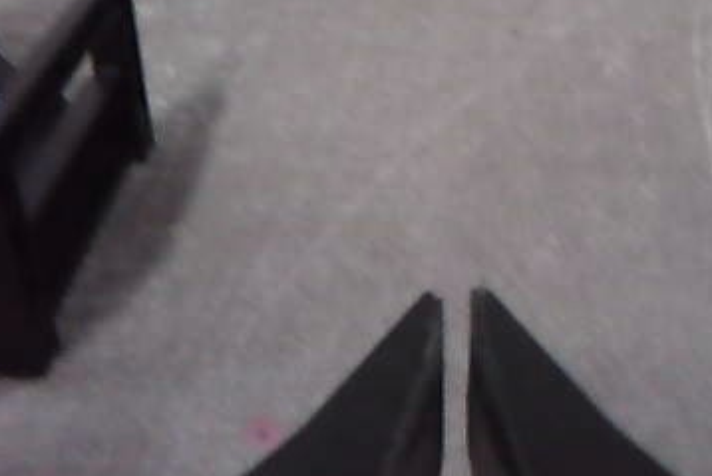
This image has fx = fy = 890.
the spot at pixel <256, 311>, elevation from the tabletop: 0 mm
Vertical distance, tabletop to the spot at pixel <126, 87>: 33 mm
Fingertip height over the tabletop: 125 mm
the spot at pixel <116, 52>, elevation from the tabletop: 49 mm
